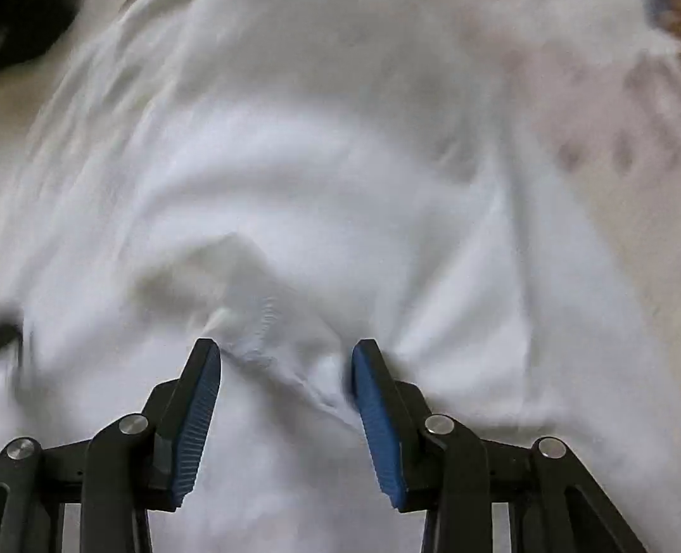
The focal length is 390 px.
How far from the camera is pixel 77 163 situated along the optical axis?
17.6cm

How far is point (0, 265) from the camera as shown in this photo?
0.600 feet

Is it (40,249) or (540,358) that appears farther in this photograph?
(40,249)

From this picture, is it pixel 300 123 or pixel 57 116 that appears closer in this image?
pixel 300 123

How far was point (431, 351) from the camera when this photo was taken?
129 millimetres

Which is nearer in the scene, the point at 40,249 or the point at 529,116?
the point at 529,116

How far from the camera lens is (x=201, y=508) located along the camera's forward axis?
14.5 cm

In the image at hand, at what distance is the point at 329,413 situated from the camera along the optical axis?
13.7cm

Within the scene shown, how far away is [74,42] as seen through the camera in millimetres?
186

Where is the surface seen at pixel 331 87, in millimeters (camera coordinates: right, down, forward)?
(-2, -74, 143)

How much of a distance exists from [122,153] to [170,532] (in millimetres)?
186

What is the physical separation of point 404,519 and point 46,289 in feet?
0.662

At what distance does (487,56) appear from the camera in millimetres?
136

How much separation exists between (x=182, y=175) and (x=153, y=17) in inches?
4.35

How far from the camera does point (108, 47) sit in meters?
0.175

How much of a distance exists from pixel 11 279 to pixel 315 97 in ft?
0.668

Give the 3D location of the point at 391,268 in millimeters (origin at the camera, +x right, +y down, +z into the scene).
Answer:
(17, -2, 133)

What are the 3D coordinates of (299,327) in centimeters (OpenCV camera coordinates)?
(-1.4, 1.7, 13.3)

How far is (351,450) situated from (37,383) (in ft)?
0.545

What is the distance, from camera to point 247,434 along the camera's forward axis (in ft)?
0.462

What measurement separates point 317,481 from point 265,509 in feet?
0.091
